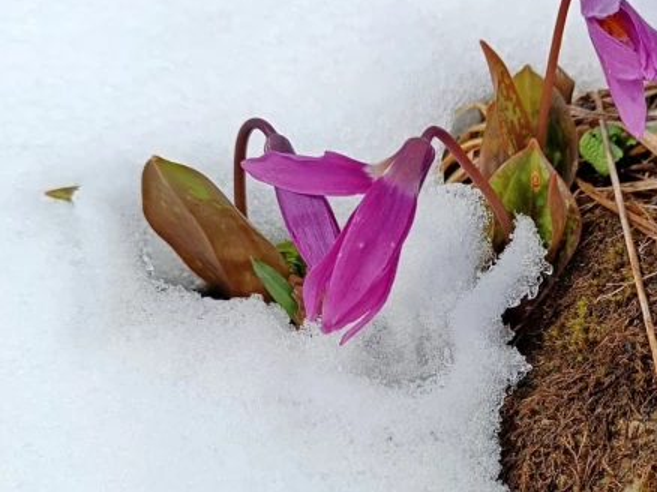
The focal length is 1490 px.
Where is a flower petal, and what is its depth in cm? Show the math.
Pixel: (375, 236)
Edge pixels: (330, 329), (423, 138)
Apparent span = sqrt((423 - 330)**2 + (329 - 138)**2) = 212 px
Actual span ~ 4.8 cm
Distance from the camera = focal length * actual span / apparent span = 1490 * 4.8 / 212 = 33.7 cm
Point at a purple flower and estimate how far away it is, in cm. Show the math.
Pixel: (362, 237)
Edge pixels: (342, 155), (353, 335)
Apparent span = sqrt((353 - 342)**2 + (335 - 155)**2) = 180 px
Actual span ~ 4.1 cm
Distance from the camera = focal length * actual span / apparent span = 1490 * 4.1 / 180 = 33.9 cm
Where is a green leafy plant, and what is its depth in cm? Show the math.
Pixel: (531, 158)
Edge pixels: (486, 44), (558, 272)
Apparent span = sqrt((558 - 486)**2 + (272 - 44)**2) = 239 px
Actual span ~ 6.1 cm
Distance from the camera = focal length * actual span / apparent span = 1490 * 6.1 / 239 = 38.0 cm
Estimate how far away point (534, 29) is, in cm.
43.1
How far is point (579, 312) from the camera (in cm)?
37.3
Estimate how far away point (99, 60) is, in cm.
42.9
